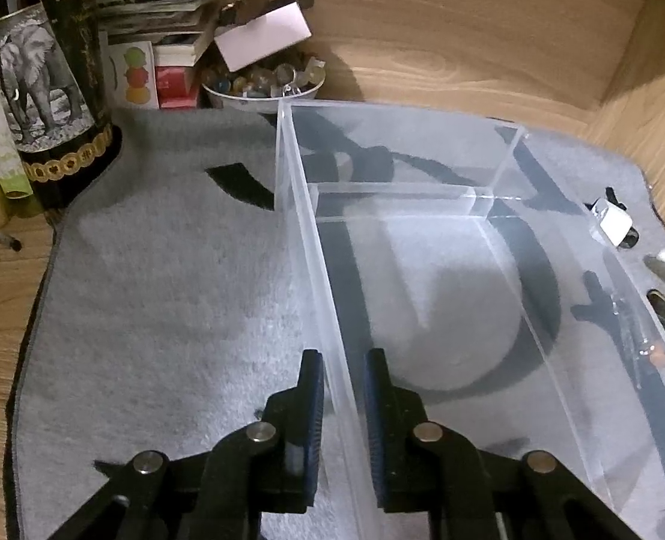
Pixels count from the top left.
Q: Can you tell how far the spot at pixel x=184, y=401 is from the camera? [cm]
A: About 15.0 centimetres
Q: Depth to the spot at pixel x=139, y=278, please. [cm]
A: About 18.6 centimetres
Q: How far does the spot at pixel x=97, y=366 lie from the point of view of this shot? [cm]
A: About 15.1 centimetres
